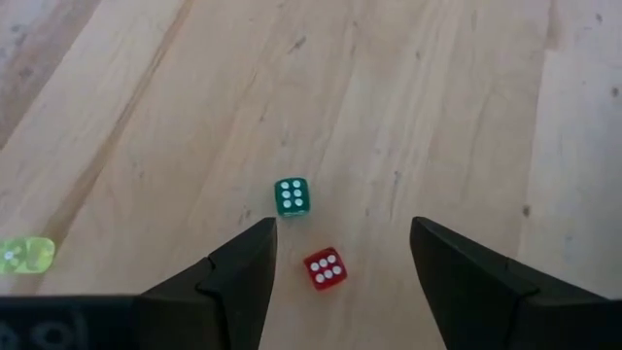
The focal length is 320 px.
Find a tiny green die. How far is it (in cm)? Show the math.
Pixel: (292, 196)
Edge pixels: (290, 178), (293, 213)
Span in pixels = √((293 - 290)² + (213 - 178)²) = 35 px
True span ≈ 1.5 cm
Distance from the camera = focal length × true span / span in pixels = 320 × 1.5 / 35 = 13.7 cm
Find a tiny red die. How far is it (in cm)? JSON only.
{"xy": [325, 268], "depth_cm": 12.4}
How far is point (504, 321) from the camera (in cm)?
6.2
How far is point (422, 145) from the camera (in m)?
0.150
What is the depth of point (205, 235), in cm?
13.5
